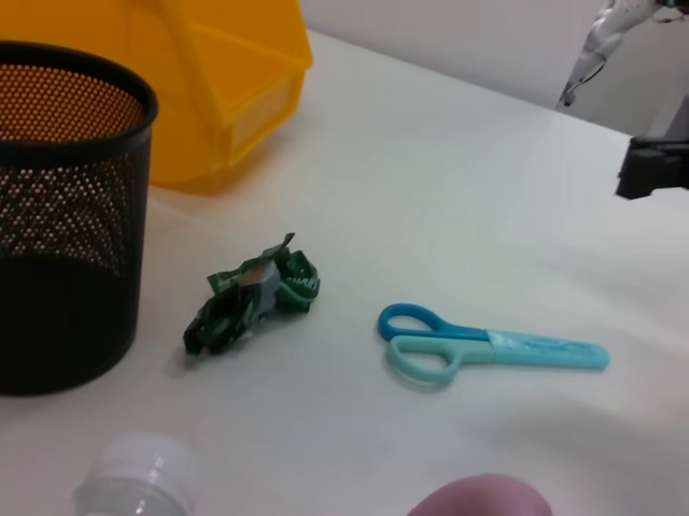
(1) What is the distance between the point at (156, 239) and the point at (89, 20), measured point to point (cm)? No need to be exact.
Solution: The distance from the point at (156, 239) to the point at (89, 20) is 11 cm.
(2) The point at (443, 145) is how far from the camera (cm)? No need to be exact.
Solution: The point at (443, 145) is at a depth of 54 cm.
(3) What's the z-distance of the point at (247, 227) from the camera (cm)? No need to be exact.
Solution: In camera coordinates, the point at (247, 227) has a depth of 37 cm.
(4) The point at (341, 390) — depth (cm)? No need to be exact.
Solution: In this image, the depth of the point at (341, 390) is roughly 28 cm.
